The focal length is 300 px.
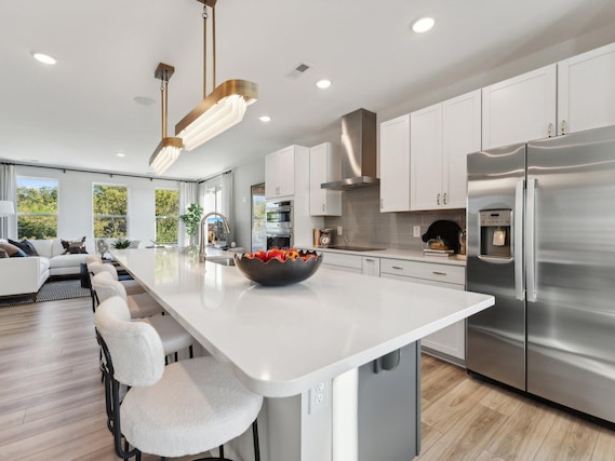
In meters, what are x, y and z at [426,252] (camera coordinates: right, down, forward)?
(1.07, 0.20, 2.77)

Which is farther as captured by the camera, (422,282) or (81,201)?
(81,201)

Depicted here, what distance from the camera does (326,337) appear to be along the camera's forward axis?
761mm

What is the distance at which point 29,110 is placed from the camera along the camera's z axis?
11.5ft

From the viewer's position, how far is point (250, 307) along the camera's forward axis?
1052 mm

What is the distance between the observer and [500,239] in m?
2.11

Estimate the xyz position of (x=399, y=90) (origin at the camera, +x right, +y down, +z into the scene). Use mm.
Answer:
(911, -1394, 3050)

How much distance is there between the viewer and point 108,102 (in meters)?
3.29

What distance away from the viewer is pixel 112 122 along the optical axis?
3924mm

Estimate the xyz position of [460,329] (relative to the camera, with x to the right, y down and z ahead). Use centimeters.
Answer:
(117, 76, 236)

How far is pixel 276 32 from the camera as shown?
2150 mm

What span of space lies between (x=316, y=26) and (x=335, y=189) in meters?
2.07

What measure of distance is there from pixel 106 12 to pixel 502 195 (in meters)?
2.85

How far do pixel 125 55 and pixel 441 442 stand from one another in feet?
11.1

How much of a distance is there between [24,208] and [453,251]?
27.7 feet

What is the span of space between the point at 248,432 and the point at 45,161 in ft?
24.5

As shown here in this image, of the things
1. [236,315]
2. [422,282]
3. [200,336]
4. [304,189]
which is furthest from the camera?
[304,189]

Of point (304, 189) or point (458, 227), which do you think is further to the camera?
point (304, 189)

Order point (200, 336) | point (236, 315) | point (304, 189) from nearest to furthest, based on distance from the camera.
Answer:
point (200, 336) < point (236, 315) < point (304, 189)

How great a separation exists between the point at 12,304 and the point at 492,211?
19.0ft

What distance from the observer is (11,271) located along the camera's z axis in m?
4.12

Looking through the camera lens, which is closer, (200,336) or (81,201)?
(200,336)

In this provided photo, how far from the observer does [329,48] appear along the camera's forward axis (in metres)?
2.33
